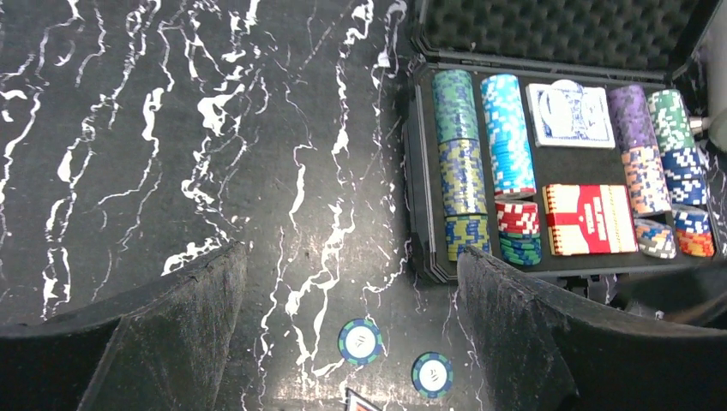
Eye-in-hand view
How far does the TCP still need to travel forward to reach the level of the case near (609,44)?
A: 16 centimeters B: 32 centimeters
B
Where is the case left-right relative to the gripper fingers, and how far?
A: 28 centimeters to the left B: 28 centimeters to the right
B
